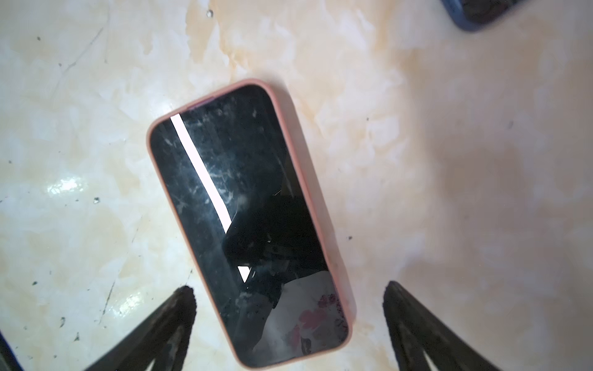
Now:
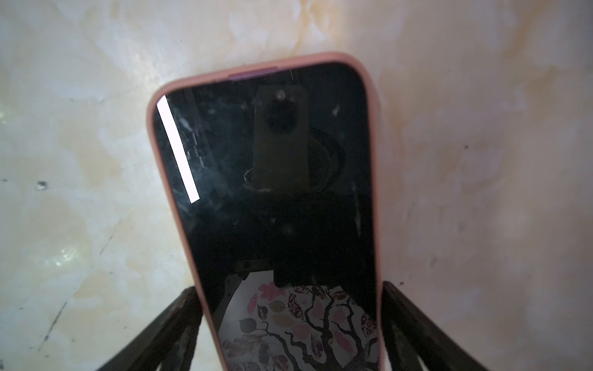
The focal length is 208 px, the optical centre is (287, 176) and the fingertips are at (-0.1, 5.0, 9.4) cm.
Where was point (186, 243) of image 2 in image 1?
[182, 231]
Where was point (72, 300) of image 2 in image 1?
[117, 280]
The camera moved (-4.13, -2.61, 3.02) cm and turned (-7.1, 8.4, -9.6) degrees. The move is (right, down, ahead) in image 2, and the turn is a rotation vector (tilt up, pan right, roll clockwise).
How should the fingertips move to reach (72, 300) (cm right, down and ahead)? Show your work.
Same point in image 1: (117, 280)
Lens distortion: small
With the camera's turn undone = (117, 280) rotated by (7.1, -8.4, 9.6) degrees = (54, 228)
Parallax in y = 228 - 300 = -72 px
Pixels from centre = 228 - 176 = 52 px
Depth = (focal length * move down - pixels from centre * move ahead) / parallax = (208 * (-2.61) - 52 * 3.02) / (-72) = (-542.88 - 157.04) / (-72) = -699.92 / (-72) = 9.7 cm
Right of the camera ~ -10.1 cm
Down from the camera ~ 5.5 cm
Offset = (right, down, depth) - fingertips = (-10.1, 5.5, 9.7) - (-0.1, 5.0, 9.4) = (-10.0, 0.5, 0.3) cm
If I closed now, would that point be between the fingertips? no
